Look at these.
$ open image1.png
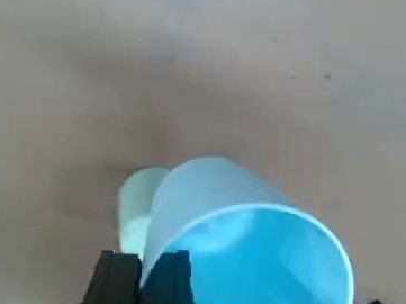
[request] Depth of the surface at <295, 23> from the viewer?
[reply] 39.7 cm
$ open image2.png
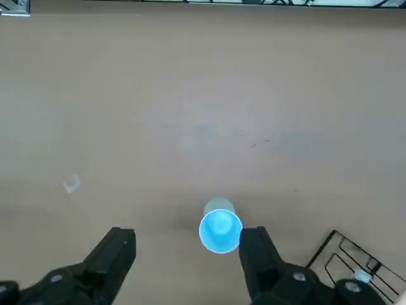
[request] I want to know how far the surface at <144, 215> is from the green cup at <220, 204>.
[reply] 19.1 cm
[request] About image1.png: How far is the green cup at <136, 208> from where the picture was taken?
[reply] 37.6 cm
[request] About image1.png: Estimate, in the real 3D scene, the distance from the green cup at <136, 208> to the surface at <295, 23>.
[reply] 21.9 cm
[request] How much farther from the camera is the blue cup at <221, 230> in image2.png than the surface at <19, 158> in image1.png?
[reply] 10.4 cm
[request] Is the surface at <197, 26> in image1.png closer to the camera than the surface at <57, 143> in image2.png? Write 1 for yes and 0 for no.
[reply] 1
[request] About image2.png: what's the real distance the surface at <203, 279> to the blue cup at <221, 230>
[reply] 16.4 cm
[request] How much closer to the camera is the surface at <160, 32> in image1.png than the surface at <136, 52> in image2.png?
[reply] 20.5 cm
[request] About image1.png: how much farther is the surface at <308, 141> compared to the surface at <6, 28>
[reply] 5.8 cm
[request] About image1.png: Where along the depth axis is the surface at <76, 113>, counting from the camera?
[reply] 40.8 cm
